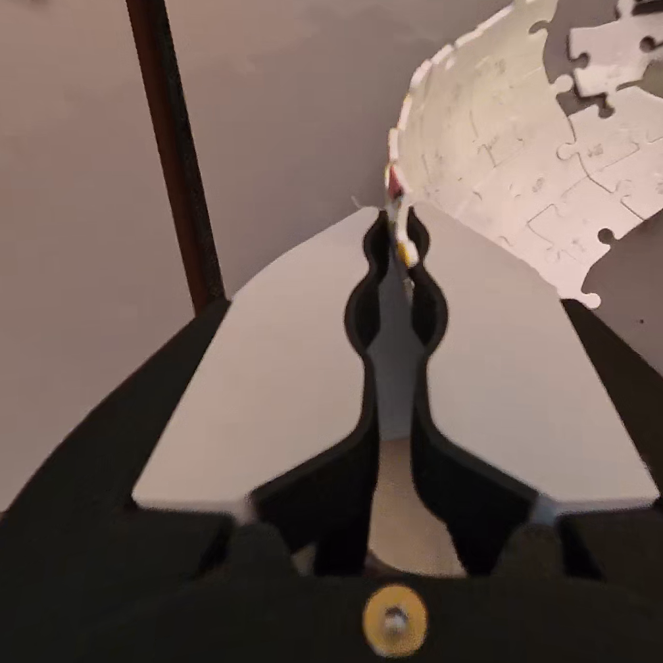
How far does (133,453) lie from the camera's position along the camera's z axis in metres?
0.075

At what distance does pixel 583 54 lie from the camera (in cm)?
16.3

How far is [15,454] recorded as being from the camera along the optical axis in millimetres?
242

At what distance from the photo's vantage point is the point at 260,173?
181 mm

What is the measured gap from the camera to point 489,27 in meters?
0.125

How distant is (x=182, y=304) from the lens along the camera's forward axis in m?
0.213

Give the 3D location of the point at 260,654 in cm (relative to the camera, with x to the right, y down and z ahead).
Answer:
(-0.5, 2.7, 5.3)

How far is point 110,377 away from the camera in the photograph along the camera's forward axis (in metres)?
0.227

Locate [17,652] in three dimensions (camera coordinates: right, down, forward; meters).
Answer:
(-0.029, 0.029, 0.060)

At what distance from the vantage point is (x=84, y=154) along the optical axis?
18.8 centimetres

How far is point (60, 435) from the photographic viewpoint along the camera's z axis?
0.238 metres
